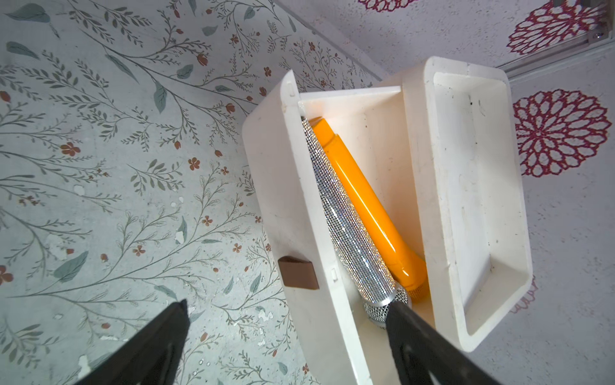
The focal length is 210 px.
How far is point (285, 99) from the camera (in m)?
0.143
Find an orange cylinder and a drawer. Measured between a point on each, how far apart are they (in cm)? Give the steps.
Orange cylinder: pixel (406, 266), depth ≈ 23.9 cm
Drawer: pixel (426, 130), depth ≈ 19.6 cm
Offset in the image plane ≈ 13.1 cm
Depth offset = 23.9 − 19.6 = 4.3 cm
Distance = √(offset in the image plane² + depth offset²) = √(13.1² + 4.3²) = 13.8 cm
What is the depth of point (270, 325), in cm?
35.9
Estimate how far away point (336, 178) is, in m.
0.183
